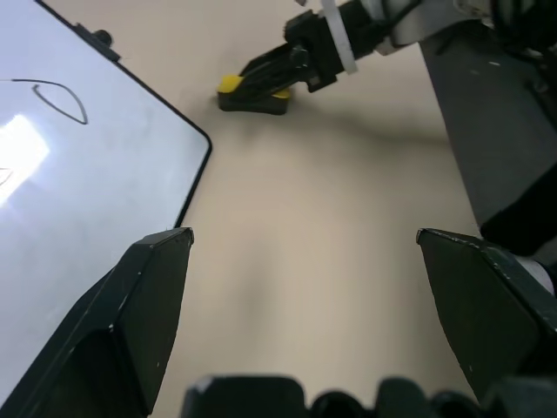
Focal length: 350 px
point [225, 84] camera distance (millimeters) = 354
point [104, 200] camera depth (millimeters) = 231
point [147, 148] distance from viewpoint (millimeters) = 278
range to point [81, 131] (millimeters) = 233
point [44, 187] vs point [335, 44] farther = point [335, 44]
